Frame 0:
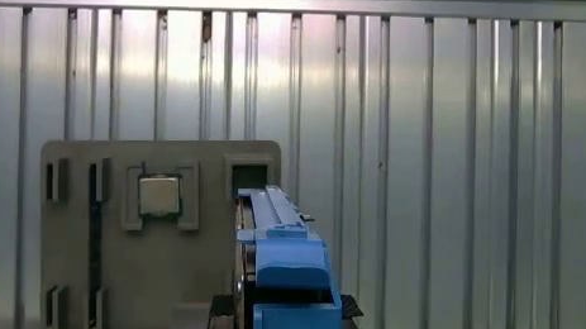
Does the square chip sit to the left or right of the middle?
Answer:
Left
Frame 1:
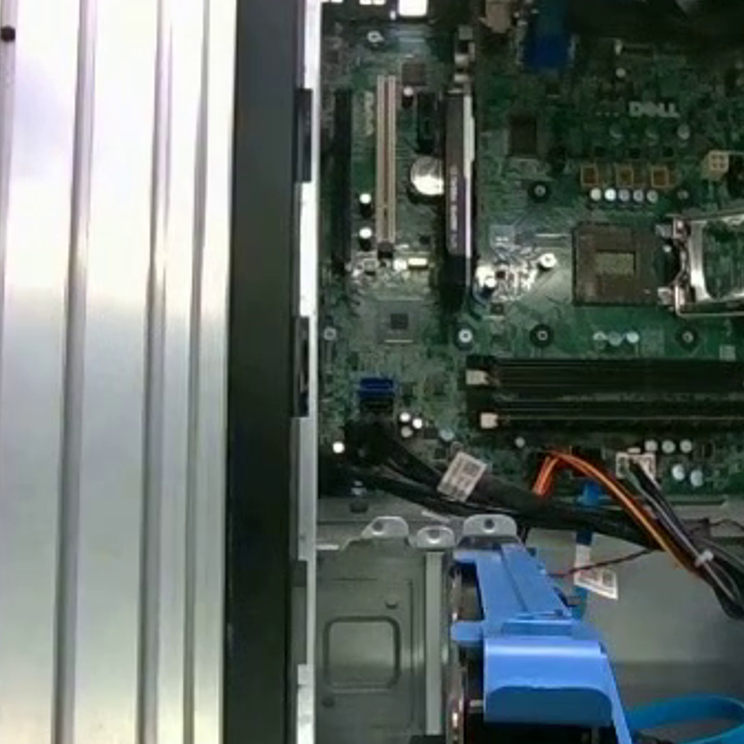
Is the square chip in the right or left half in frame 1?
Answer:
Right
